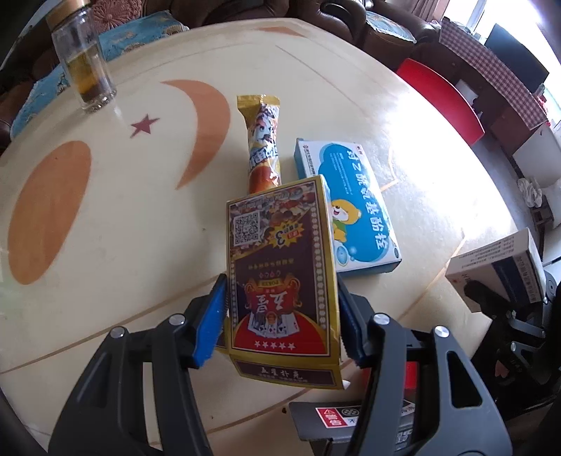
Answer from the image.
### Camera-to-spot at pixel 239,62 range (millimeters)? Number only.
252

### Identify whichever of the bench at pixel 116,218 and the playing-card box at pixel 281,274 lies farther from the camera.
bench

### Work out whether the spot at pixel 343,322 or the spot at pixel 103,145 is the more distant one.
spot at pixel 103,145

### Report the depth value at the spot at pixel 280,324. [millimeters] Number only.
87

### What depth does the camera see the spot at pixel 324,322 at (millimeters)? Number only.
79

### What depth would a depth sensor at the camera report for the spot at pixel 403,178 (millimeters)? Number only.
196

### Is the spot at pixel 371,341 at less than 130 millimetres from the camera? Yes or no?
Yes.

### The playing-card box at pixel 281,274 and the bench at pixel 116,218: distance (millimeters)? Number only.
152

